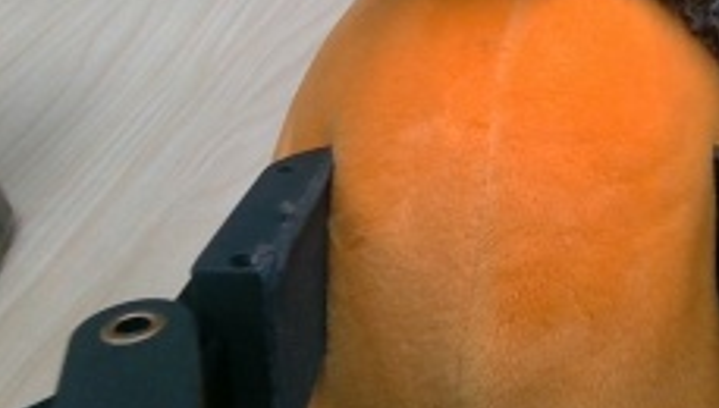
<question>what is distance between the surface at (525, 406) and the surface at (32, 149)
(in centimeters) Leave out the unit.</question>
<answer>28.2</answer>
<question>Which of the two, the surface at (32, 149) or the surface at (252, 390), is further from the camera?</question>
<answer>surface at (32, 149)</answer>
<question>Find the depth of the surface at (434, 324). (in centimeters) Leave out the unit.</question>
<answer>7.7</answer>
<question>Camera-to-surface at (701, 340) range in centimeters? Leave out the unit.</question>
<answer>7.7</answer>
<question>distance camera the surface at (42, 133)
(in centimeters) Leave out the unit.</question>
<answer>31.2</answer>
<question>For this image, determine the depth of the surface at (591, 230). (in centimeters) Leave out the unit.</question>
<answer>7.5</answer>
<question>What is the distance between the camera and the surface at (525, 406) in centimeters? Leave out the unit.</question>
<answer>7.3</answer>
